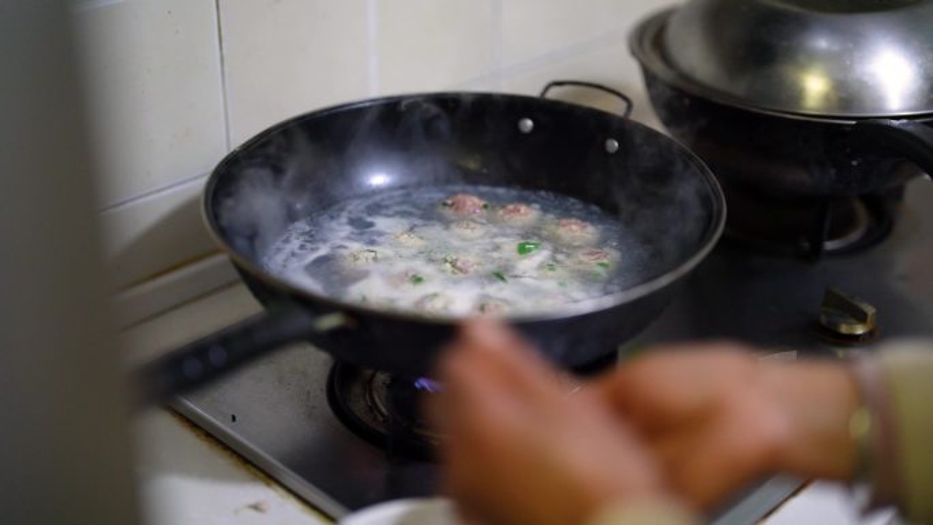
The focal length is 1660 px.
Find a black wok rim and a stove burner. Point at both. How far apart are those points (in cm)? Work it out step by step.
Black wok rim: at (446, 321), depth ≈ 92.7 cm
Stove burner: at (809, 222), depth ≈ 133.6 cm
Difference in the image plane ≈ 29.5 cm
Depth difference = 133.6 - 92.7 = 40.9 cm
Straight-line distance = √(difference in the image plane² + depth difference²) = √(29.5² + 40.9²) = 50.4 cm
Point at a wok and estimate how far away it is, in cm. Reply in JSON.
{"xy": [435, 160], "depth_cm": 126.1}
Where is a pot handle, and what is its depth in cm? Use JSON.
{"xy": [232, 349], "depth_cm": 90.2}
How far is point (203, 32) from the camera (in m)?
1.17
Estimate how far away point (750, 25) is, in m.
1.25
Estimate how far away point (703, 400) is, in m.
0.75
